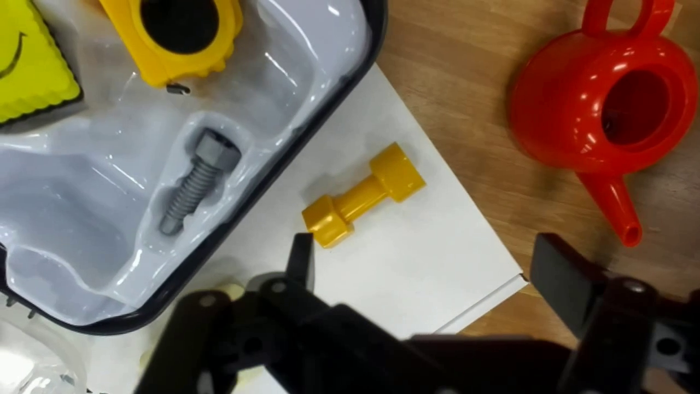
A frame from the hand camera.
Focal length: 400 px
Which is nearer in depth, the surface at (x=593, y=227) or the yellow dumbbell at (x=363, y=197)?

The closer one is the yellow dumbbell at (x=363, y=197).

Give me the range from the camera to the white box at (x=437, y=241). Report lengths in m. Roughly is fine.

It's roughly 0.25 m from the lens.

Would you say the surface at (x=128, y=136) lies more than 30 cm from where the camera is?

no

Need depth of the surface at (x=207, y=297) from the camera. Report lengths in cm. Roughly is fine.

11 cm.

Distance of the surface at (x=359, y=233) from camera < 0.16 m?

no

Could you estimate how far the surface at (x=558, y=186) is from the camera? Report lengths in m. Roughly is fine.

Maybe 0.37 m.

